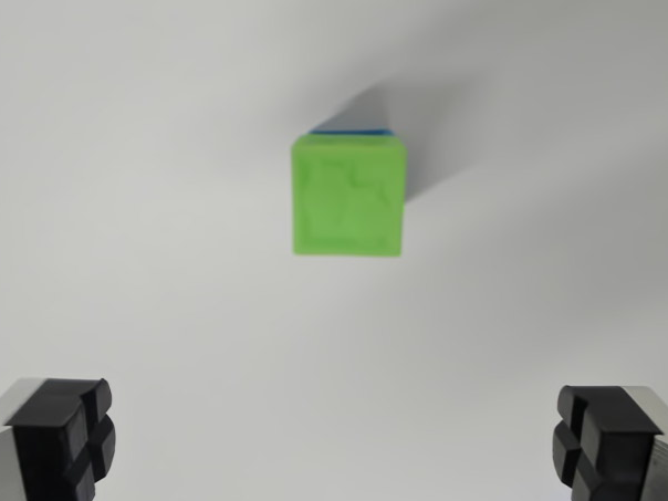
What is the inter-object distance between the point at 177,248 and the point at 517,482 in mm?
314

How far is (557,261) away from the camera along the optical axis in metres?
0.381

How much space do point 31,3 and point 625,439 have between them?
0.384 m

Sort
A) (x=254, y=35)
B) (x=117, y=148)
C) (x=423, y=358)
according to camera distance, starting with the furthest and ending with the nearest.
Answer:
1. (x=423, y=358)
2. (x=117, y=148)
3. (x=254, y=35)

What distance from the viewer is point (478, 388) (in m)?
0.413

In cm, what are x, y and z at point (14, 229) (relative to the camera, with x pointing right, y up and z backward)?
(-21.5, 1.4, -38.6)

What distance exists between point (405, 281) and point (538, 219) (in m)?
0.098

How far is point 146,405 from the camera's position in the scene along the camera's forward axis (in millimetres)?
425

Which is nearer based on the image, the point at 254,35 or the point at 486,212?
the point at 254,35

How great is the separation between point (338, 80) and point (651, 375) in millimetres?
307

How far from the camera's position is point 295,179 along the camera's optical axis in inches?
10.40

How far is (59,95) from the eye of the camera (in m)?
0.358

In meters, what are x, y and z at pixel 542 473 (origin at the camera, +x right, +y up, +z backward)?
(0.162, -0.173, -0.434)

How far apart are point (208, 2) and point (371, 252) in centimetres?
18.7

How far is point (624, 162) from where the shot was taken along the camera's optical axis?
359 millimetres

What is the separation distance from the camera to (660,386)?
409 mm

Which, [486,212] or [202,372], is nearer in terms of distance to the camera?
[486,212]

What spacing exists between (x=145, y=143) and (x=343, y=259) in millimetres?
150

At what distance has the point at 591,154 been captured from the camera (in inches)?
14.08

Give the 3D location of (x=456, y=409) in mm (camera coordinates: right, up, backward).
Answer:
(92, -119, -419)

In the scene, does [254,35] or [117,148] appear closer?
[254,35]

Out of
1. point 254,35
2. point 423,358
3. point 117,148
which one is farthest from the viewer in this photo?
point 423,358

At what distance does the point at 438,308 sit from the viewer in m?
0.394
